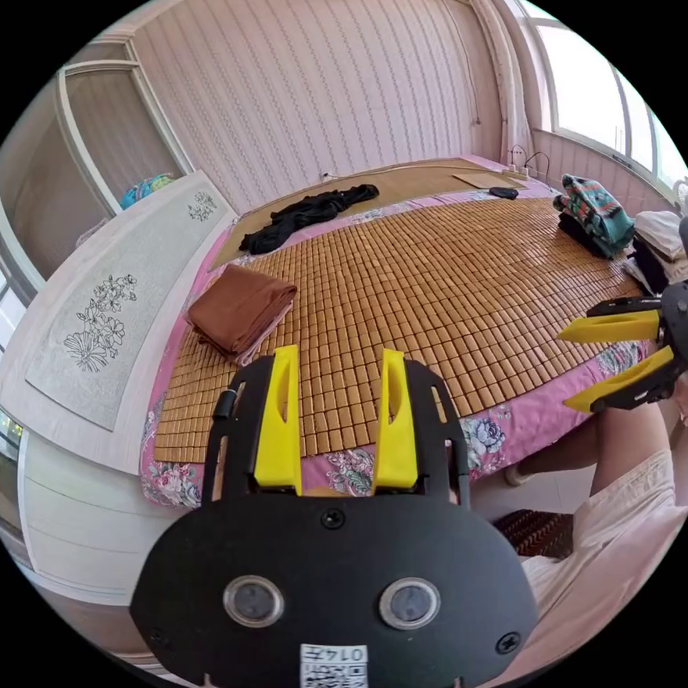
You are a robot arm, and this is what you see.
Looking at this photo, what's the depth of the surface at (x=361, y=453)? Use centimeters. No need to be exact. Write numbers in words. thirty-four centimetres
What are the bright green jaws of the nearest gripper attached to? The jaws are yellow, not green; they're attached to a black gripper body.
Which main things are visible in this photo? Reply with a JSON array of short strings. ["bed", "tiled mat", "floral sheet", "folded brown cloth", "black garment", "stack of folded clothes", "headboard", "window", "curtain", "grippers", "person's leg"]
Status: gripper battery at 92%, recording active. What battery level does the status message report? 92%
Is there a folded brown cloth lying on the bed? Yes, there is.
